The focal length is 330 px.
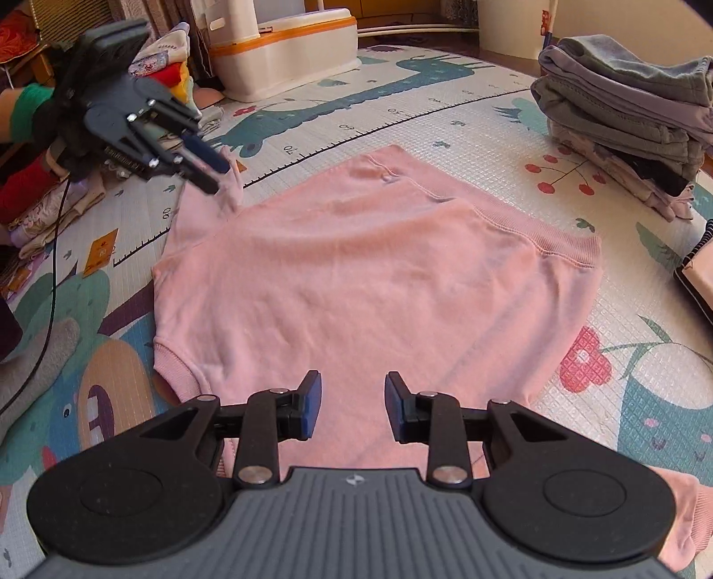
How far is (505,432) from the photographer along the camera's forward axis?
0.07 m

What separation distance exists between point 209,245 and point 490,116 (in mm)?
484

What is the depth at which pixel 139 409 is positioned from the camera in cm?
22.6

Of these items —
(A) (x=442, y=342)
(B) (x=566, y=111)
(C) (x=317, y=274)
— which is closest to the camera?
(A) (x=442, y=342)

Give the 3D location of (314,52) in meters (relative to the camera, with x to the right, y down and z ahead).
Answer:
(-0.093, -0.613, 0.650)

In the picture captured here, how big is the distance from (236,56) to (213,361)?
702mm

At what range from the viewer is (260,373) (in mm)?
229

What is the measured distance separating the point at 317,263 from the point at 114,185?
0.55 meters

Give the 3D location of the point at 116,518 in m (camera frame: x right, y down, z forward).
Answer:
(-0.038, 0.035, 0.035)

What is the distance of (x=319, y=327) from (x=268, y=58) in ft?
2.31

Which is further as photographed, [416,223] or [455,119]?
[455,119]

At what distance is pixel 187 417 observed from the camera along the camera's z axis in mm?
80

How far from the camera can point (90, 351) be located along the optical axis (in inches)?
10.66

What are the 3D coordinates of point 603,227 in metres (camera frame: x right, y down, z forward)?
(0.279, -0.081, 0.285)

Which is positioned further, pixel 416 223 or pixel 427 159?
pixel 427 159

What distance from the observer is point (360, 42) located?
100.1 centimetres

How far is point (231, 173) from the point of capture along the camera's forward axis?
40.9 cm

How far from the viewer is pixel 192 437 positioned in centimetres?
6.4

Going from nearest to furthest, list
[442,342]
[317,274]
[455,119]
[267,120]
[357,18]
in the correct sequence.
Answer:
1. [442,342]
2. [317,274]
3. [455,119]
4. [267,120]
5. [357,18]

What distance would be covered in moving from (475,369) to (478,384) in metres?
0.01

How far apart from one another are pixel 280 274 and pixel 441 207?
16.0cm

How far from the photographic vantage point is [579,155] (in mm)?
379

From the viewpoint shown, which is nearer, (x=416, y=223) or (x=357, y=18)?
(x=416, y=223)
